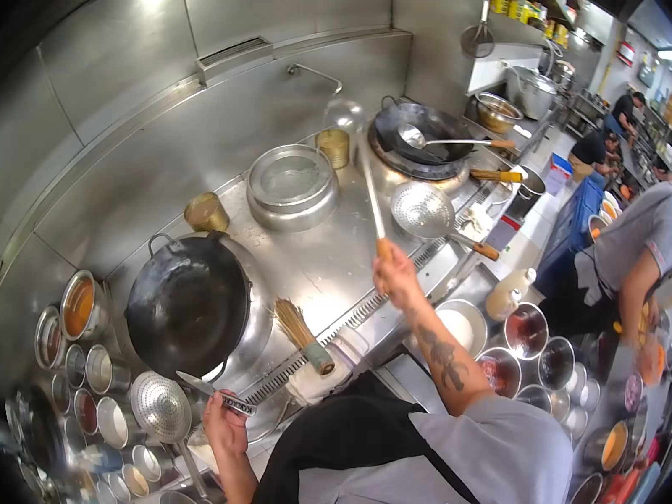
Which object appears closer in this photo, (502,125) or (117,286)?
(117,286)

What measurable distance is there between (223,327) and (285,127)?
100.3cm

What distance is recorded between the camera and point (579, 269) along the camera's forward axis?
0.646 meters

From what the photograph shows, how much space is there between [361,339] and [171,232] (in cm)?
81.1

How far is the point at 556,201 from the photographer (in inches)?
75.86

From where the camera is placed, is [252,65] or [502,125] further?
[502,125]

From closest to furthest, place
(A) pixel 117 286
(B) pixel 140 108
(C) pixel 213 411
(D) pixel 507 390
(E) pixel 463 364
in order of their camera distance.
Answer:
(C) pixel 213 411 < (E) pixel 463 364 < (D) pixel 507 390 < (B) pixel 140 108 < (A) pixel 117 286

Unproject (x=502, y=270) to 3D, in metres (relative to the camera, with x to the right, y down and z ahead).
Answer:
(1.213, 0.145, 1.617)

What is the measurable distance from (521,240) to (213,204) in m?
2.156

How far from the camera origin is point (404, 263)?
492 mm

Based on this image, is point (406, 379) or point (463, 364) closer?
point (463, 364)

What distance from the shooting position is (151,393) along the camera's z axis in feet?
1.984

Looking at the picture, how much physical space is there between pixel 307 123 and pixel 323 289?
90.4 cm

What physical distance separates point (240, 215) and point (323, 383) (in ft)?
2.411

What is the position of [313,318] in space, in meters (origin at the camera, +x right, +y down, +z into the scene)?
(-0.073, 0.212, 0.813)

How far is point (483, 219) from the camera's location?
2.849 ft

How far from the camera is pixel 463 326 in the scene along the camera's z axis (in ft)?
2.216

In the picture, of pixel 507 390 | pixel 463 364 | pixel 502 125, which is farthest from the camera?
pixel 502 125

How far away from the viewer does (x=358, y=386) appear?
1386 millimetres

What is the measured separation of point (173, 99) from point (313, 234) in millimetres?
775

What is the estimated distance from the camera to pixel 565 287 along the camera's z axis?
4.220 feet

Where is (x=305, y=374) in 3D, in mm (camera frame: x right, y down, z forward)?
(-85, 334, 651)

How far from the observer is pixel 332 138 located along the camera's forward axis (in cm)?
113.7
